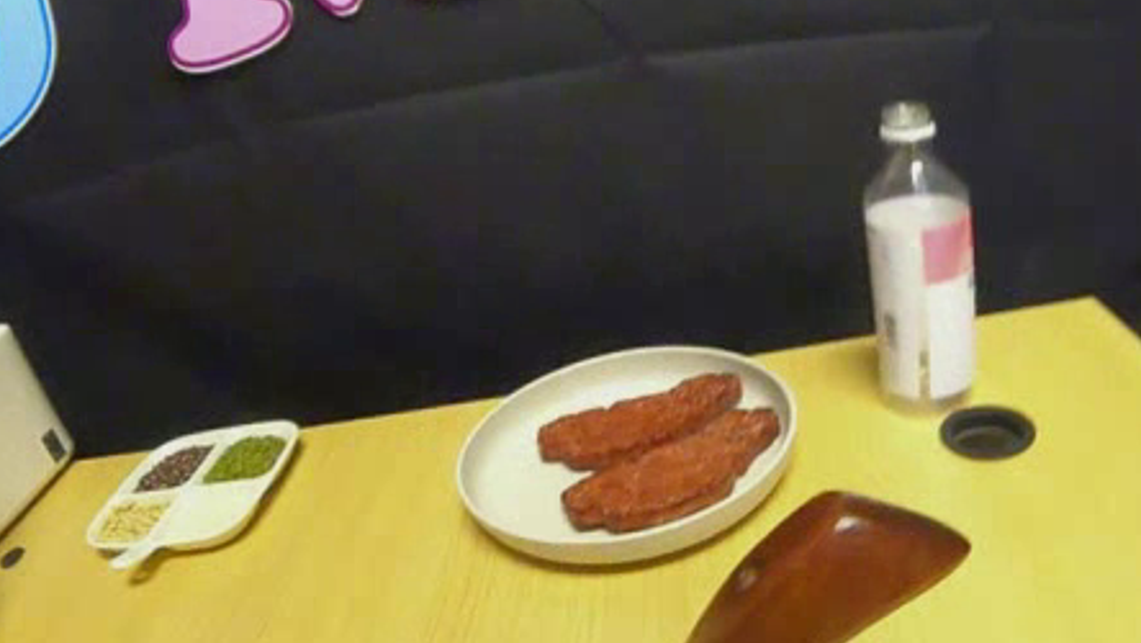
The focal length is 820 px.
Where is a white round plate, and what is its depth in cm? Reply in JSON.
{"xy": [504, 474], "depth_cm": 49.1}
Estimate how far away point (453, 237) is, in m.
0.660
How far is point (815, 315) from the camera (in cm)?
69.2
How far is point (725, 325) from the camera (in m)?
0.698
